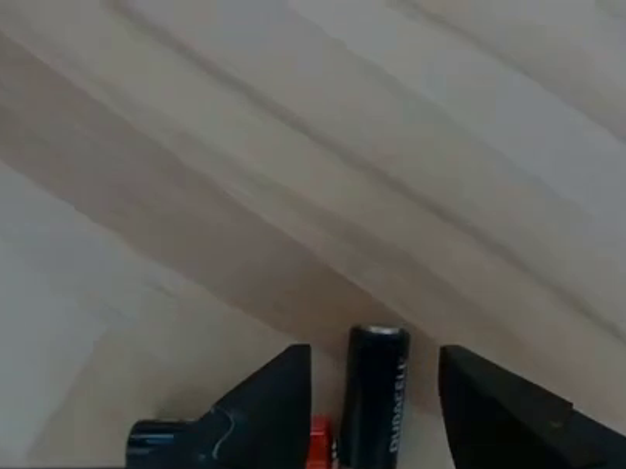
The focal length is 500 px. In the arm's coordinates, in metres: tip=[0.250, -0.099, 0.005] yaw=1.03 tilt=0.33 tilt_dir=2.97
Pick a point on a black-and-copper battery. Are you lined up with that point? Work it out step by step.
Black-and-copper battery: at (374, 418)
Going straight down, the gripper lands at: (375, 363)
Error right in the picture ≈ 0.000 m
Error up in the picture ≈ -0.013 m
Picture right, in the arm's axes = (cos(yaw), sin(yaw)) = (cos(1.03), sin(1.03)) = (0.515, 0.857)
Picture up, in the arm's axes = (-sin(yaw), cos(yaw)) = (-0.857, 0.515)
Move = error right · picture right + error up · picture up = 0.000 · (0.515, 0.857) + (-0.013) · (-0.857, 0.515) = (0.011, -0.007) m
Goal = tip + move = (0.250, -0.099) + (0.011, -0.007) = (0.261, -0.106) m
Length of the move = √(0.011² + (-0.007)²) = 0.013 m
Lined up (within 0.02 m)? 0.013 < 0.02, so yes
